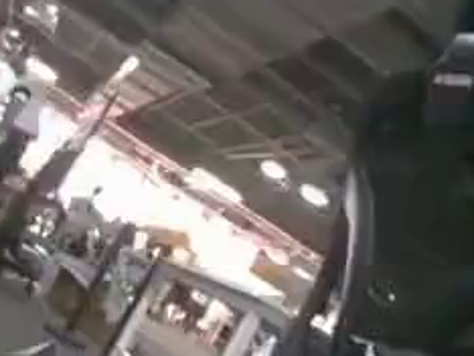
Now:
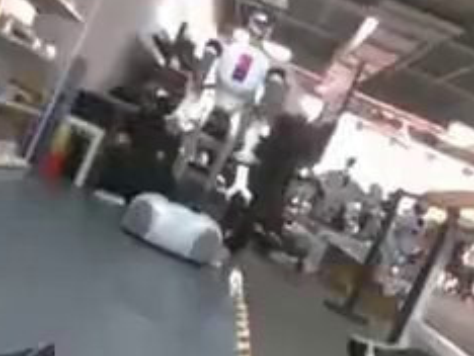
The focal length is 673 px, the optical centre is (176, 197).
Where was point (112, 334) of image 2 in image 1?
out of view
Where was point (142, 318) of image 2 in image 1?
out of view
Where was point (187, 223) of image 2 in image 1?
out of view
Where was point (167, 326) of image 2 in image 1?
out of view
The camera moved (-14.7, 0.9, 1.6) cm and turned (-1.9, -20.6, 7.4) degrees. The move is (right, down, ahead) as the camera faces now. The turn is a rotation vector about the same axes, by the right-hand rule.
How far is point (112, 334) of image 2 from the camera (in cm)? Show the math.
In image 1: out of view, so can't triangulate
Depth ≈ 201.4 cm
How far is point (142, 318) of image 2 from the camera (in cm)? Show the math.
In image 1: out of view, so can't triangulate
Depth ≈ 235.5 cm
